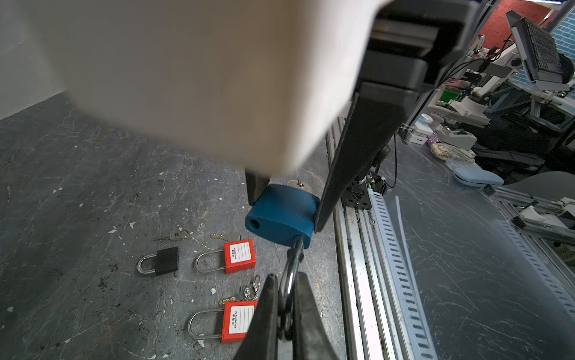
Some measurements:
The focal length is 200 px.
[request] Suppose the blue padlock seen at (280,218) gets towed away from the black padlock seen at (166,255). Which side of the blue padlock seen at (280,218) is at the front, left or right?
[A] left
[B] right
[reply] B
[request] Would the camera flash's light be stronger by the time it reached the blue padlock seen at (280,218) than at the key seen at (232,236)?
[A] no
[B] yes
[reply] B
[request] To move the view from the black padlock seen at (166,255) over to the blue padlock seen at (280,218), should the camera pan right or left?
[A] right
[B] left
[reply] A
